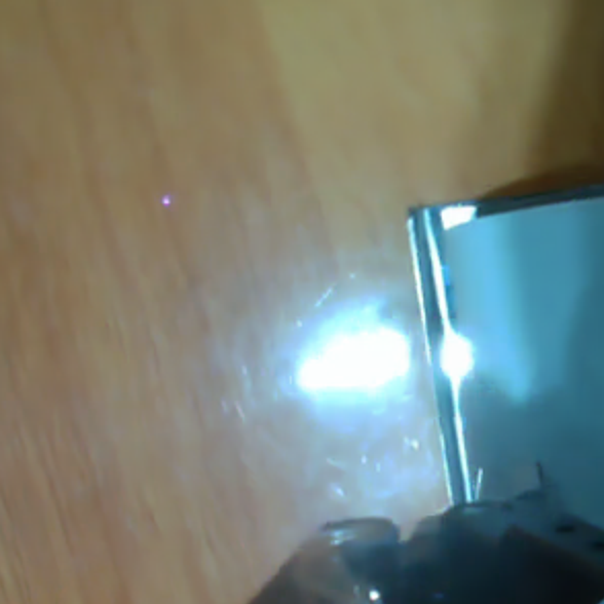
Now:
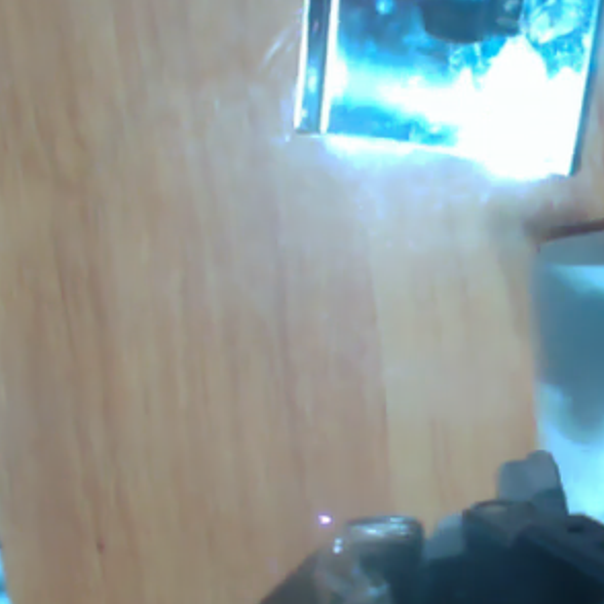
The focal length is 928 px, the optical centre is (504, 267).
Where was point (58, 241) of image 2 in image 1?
out of view
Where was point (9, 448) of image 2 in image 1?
out of view
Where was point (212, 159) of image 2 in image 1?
out of view
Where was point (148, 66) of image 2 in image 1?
out of view
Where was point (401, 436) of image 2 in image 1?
out of view
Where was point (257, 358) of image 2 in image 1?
out of view
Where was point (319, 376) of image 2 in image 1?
out of view
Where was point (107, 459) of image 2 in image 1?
out of view
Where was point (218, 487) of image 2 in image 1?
out of view
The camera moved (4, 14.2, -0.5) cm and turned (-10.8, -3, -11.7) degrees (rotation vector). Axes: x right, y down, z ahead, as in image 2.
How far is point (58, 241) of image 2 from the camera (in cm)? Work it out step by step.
Match in image 1: out of view, so can't triangulate
Depth ≈ 35.3 cm
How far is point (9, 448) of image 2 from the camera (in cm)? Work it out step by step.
Match in image 1: out of view, so can't triangulate
Depth ≈ 37.1 cm
